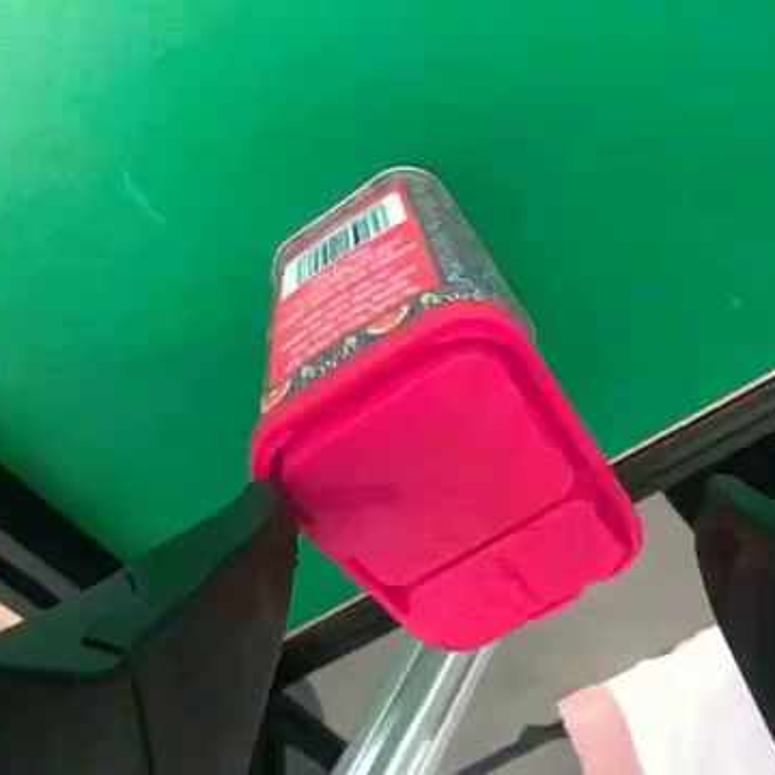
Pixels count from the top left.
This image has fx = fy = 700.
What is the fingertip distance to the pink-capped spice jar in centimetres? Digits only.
1.6
